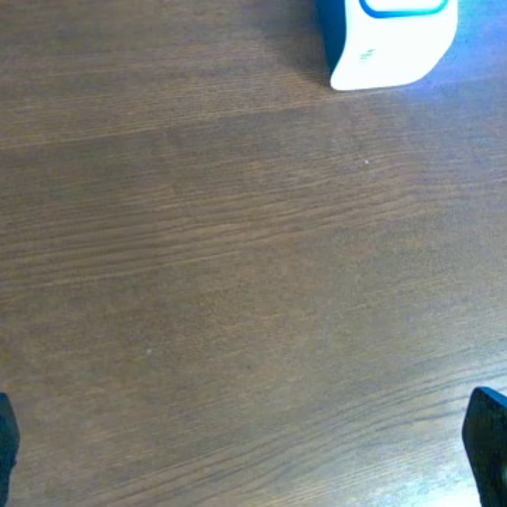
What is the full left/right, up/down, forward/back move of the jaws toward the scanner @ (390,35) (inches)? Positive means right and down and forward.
[4.2, -2.7, 11.6]
